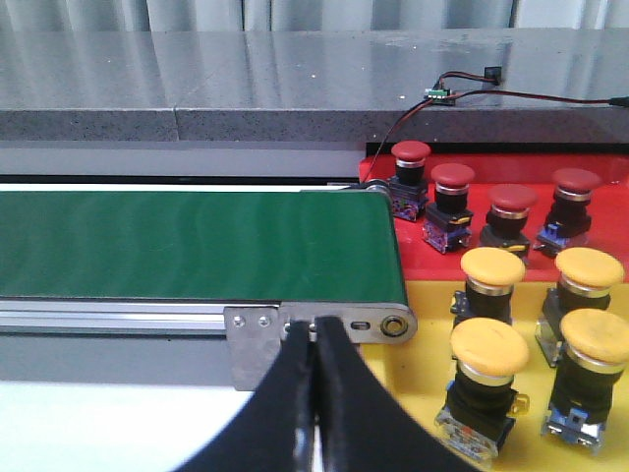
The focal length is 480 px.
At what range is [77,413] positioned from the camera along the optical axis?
0.311 meters

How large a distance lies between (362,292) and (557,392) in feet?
0.404

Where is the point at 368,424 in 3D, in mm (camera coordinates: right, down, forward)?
(8, 29, 71)

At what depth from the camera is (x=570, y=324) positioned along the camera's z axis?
0.262 metres

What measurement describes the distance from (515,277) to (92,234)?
0.297m

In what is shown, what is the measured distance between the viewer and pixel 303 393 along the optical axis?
81 mm

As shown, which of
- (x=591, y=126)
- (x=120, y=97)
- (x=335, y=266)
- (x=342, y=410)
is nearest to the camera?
(x=342, y=410)

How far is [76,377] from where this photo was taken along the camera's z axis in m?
0.336

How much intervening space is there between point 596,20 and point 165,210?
1.010m

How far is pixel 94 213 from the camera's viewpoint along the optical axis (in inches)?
15.48

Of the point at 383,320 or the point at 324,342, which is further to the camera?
the point at 383,320

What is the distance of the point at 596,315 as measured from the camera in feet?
0.872

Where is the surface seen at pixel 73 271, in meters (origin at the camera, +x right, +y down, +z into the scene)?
(-0.158, 0.031, 0.323)

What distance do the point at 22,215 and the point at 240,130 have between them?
0.829 ft

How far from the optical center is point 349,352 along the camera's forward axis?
9.4 cm

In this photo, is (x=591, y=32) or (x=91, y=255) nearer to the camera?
(x=91, y=255)

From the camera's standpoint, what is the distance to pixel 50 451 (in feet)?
0.944

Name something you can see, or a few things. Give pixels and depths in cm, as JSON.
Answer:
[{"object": "red tray", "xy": [511, 162], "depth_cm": 56.8}, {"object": "green belt", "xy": [198, 245], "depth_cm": 34.8}, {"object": "small green board", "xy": [432, 95], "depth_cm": 55.1}, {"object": "yellow tray", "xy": [419, 379], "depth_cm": 32.7}]
